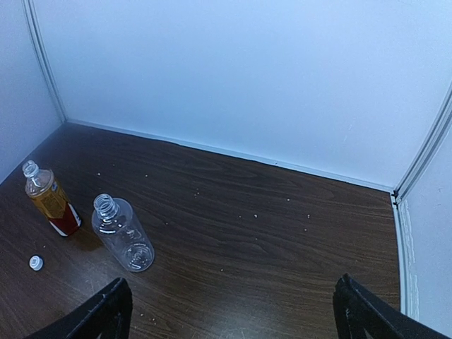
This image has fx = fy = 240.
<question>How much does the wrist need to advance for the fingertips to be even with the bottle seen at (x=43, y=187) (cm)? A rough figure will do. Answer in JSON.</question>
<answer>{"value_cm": 24}</answer>
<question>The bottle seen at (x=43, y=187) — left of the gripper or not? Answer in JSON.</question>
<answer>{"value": true}</answer>
